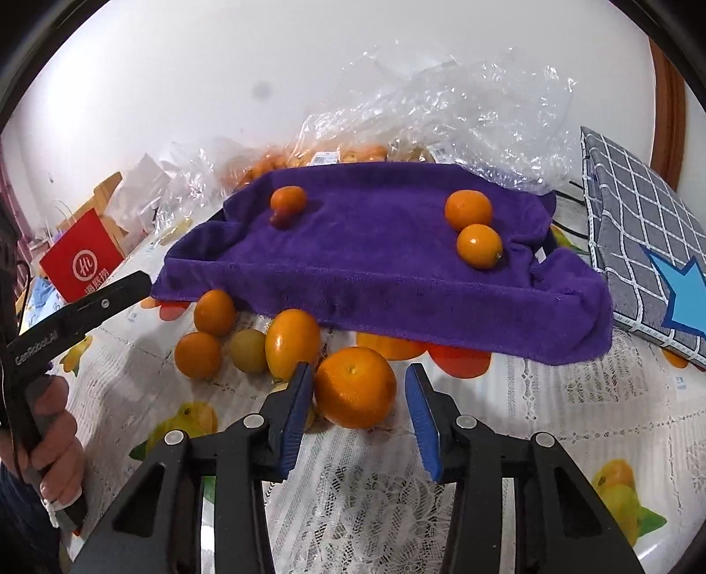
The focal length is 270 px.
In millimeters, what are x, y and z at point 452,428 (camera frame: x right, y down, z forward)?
(29, 39, 73)

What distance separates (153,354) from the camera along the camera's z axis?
0.581 feet

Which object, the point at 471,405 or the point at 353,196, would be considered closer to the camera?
the point at 471,405

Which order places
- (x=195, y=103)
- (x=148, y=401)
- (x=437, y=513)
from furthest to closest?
(x=195, y=103)
(x=148, y=401)
(x=437, y=513)

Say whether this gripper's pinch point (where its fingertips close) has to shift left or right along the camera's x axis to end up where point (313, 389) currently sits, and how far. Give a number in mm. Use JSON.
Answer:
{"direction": "left", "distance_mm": 21}

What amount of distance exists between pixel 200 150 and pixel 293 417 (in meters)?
0.408

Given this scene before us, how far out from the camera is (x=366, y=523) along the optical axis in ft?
0.296

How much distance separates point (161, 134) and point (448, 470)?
0.882 meters

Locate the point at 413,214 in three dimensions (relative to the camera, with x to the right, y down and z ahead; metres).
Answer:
(0.055, -0.085, 0.256)

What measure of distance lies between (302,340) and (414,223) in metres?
0.160

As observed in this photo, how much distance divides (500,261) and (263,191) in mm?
293

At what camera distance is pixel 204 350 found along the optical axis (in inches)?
5.97

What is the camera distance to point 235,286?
18.6cm

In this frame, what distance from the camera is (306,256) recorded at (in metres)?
0.229

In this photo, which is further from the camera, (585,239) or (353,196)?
(353,196)

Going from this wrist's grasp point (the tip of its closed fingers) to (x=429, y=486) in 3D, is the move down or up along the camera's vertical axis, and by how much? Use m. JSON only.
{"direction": "down", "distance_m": 0.048}

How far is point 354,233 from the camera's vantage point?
0.805ft

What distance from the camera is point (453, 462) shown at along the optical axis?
0.206 feet

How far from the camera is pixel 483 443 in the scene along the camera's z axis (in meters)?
0.064

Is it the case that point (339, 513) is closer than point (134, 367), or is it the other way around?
point (339, 513)

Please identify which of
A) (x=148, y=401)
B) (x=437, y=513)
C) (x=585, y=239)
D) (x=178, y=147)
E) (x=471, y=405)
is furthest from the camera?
(x=178, y=147)

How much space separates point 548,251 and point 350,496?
0.204m

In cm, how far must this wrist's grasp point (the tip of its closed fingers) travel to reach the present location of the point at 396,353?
3.5

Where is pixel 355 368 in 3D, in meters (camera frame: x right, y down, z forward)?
(-0.001, 0.030, 0.116)

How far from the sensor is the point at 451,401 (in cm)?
8.7

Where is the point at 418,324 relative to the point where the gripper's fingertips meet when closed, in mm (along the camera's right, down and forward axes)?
(33, -23, 24)

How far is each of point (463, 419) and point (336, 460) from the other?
72 mm
